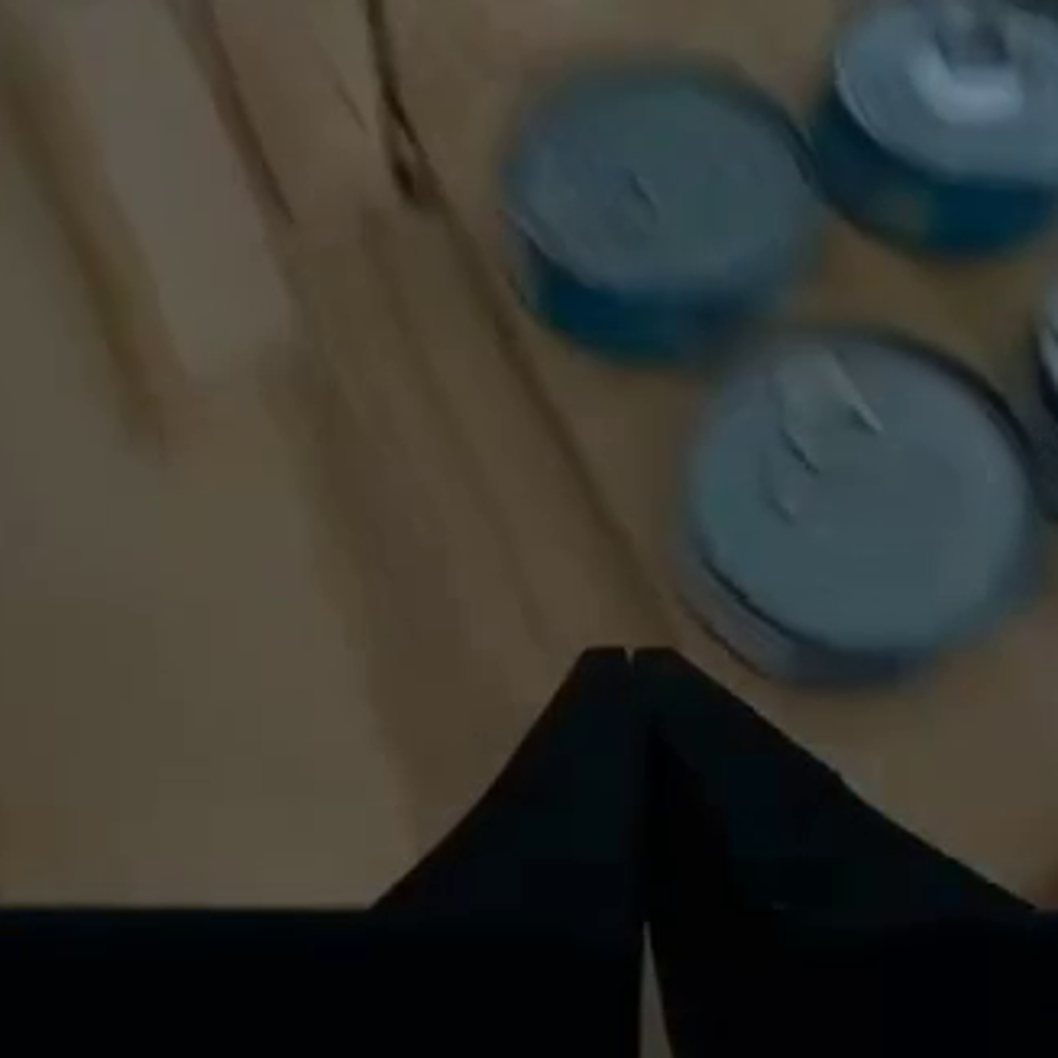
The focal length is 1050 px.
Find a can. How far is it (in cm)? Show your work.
Location: (661, 189)
Opposite edges: (509, 211), (816, 211)
Span in pixels = 816 - 509 = 307 px
Physical span ≈ 8.2 cm
Depth = focal length × physical span / span in pixels = 1050 × 8.2 / 307 = 28.0 cm
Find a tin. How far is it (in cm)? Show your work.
Location: (862, 529)
Opposite edges: (687, 506), (1036, 506)
Span in pixels = 1036 - 687 = 349 px
Physical span ≈ 8.1 cm
Depth = focal length × physical span / span in pixels = 1050 × 8.1 / 349 = 24.4 cm
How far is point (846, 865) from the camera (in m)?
0.062
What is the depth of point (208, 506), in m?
0.320
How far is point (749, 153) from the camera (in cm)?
28.8
